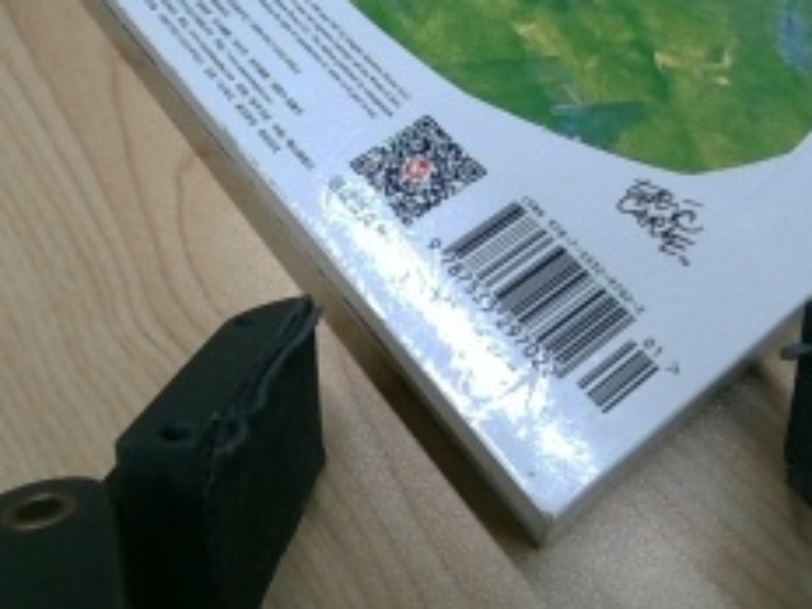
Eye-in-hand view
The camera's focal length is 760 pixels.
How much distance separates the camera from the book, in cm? 11.6 centimeters
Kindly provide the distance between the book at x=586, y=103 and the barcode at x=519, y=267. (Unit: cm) 3.0 centimeters
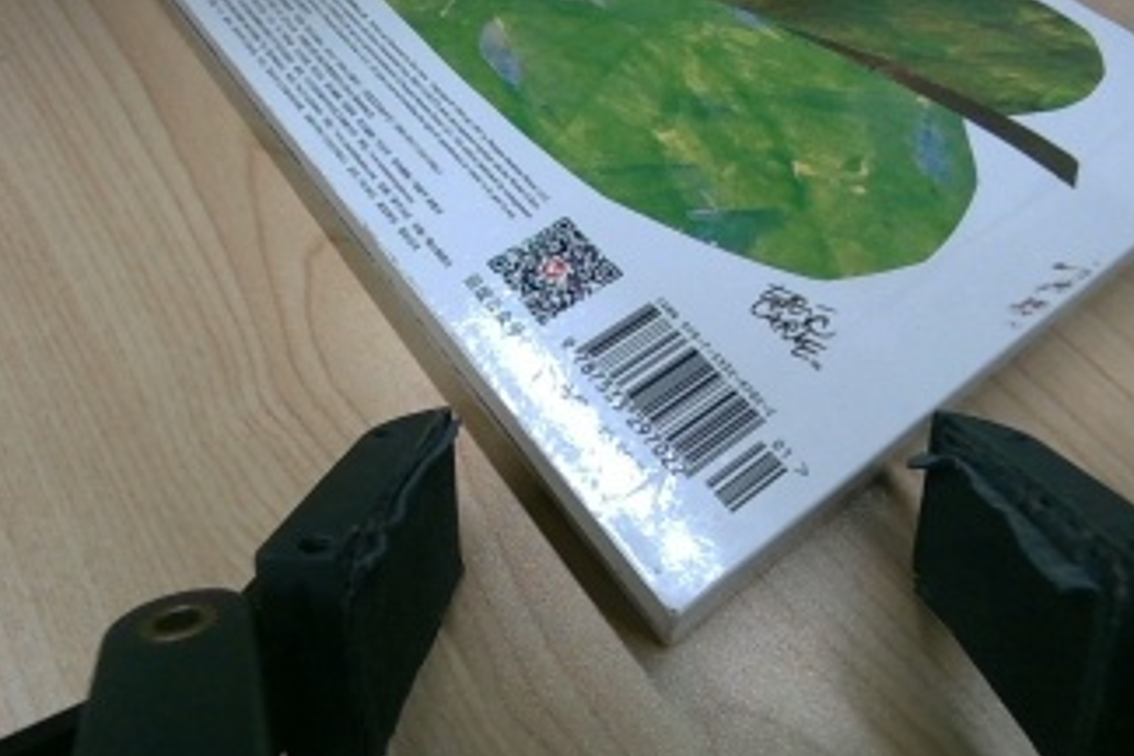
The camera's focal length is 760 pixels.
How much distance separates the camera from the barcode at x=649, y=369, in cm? 9.2 centimeters
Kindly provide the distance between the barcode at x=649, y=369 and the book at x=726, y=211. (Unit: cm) 2.7 centimeters
